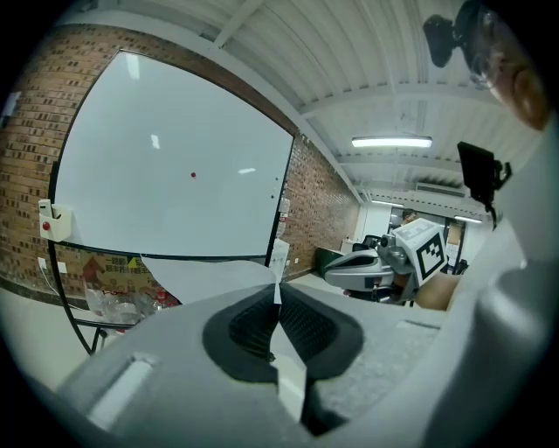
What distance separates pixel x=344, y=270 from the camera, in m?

0.19 meters.

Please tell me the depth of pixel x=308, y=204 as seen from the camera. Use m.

2.37 meters.

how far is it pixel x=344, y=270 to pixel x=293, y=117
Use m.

2.20 meters.

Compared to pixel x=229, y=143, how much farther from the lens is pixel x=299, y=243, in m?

1.78 meters.

